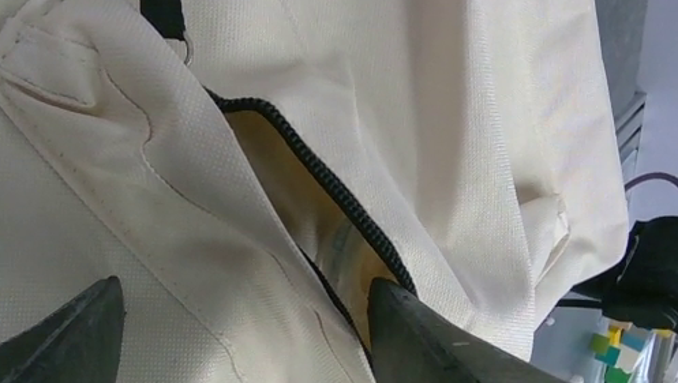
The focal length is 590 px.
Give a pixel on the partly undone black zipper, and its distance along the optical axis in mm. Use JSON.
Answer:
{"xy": [321, 180], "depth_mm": 129}

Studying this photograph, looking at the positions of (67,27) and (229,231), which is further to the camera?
(229,231)

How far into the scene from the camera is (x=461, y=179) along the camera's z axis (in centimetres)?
17.1

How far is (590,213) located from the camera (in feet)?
1.03

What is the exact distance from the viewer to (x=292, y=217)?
5.65 inches

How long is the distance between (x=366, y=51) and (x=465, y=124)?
0.03 meters

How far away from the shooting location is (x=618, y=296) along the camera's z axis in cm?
50.7

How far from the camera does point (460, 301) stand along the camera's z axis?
0.15m

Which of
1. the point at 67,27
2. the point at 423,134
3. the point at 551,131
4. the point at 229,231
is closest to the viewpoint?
the point at 67,27

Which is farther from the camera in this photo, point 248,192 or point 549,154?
point 549,154

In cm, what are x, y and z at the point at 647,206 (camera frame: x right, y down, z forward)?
(39.4, 2.1, 82.5)

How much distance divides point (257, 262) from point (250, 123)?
3.7 cm

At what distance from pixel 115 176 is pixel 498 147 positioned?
108 millimetres

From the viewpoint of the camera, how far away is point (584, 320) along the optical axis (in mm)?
805

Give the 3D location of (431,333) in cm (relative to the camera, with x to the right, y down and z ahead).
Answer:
(1.6, 2.5, 10.6)

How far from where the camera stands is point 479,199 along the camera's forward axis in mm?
173

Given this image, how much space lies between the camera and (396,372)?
0.12 metres

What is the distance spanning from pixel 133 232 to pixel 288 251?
37 millimetres
